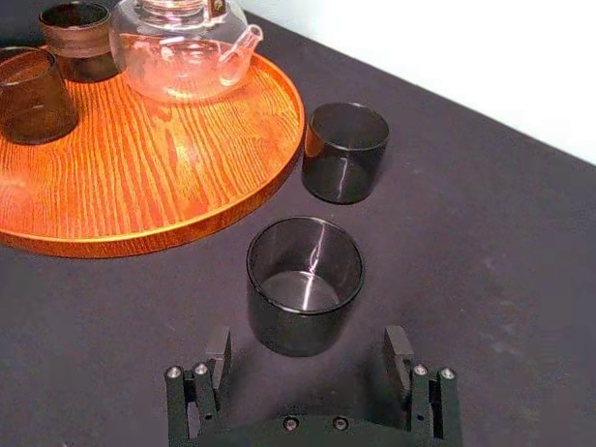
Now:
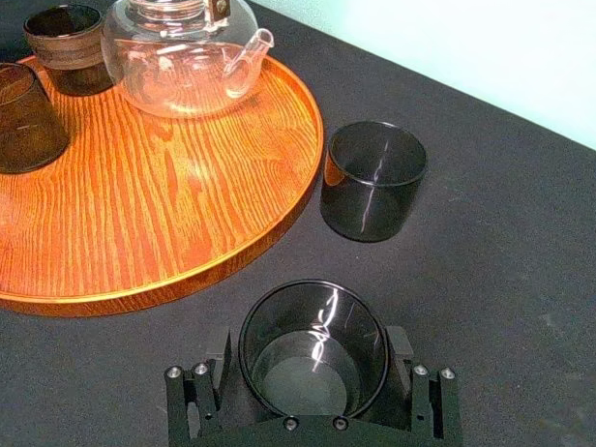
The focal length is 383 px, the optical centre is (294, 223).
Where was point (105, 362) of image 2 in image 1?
[120, 291]
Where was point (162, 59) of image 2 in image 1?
[164, 49]
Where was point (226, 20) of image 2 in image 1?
[222, 18]
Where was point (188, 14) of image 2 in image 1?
[188, 11]
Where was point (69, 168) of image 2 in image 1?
[79, 142]
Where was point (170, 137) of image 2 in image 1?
[170, 118]
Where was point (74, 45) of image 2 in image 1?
[84, 36]
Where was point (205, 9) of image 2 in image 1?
[204, 7]
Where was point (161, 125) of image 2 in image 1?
[160, 108]
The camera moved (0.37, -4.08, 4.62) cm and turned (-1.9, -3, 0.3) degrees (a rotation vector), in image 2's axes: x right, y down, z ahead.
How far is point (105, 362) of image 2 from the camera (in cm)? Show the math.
Same point in image 1: (120, 291)
Lens distortion: small
With the camera's turn undone = (120, 291) rotated by (1.9, 3, -0.3) degrees = (145, 277)
Shift in y = 277 - 362 = -85 px
Pixels from centre = 277 - 223 = 54 px
Depth = (focal length * move down - pixels from centre * move ahead) / shift = (383 * (-4.08) - 54 * 4.62) / (-85) = (-1562.64 - 249.48) / (-85) = -1812.12 / (-85) = 21.3 cm
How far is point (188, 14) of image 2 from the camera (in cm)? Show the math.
Same point in image 1: (188, 11)
Lens distortion: small
With the camera's turn undone = (188, 11) rotated by (1.9, 3, -0.3) degrees = (206, -2)
Shift in x = 206 - 188 = 18 px
Pixels from centre = 206 - 294 = -88 px
Depth = (focal length * move right - pixels from centre * move ahead) / shift = (383 * 0.37 - (-88) * 4.62) / 18 = (141.71 - (-406.56)) / 18 = 548.27 / 18 = 30.5 cm
